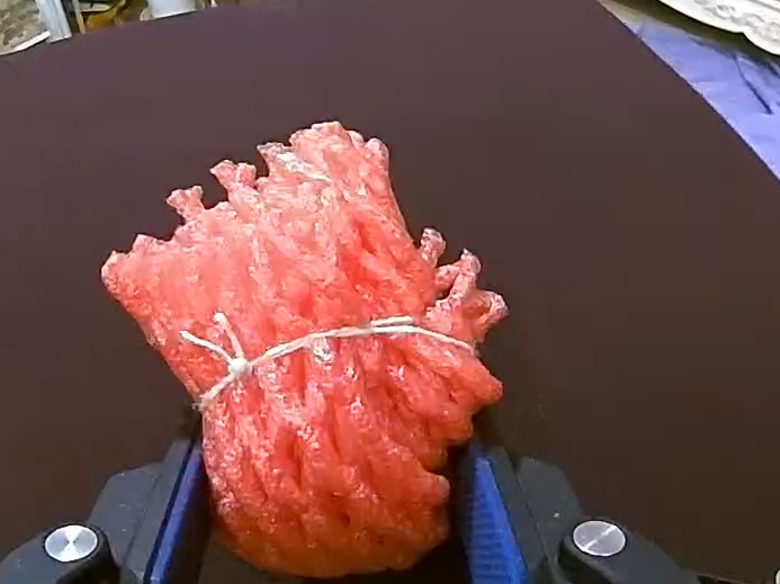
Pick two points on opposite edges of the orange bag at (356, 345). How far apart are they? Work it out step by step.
Real size ≈ 4.8 cm
Edge pixels: (202, 417), (478, 289)
Size in the image = sqrt((478 - 202)^2 + (417 - 289)^2) = 304 px
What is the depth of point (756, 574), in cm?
11.9
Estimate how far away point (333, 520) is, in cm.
9.1
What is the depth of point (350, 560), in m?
0.095
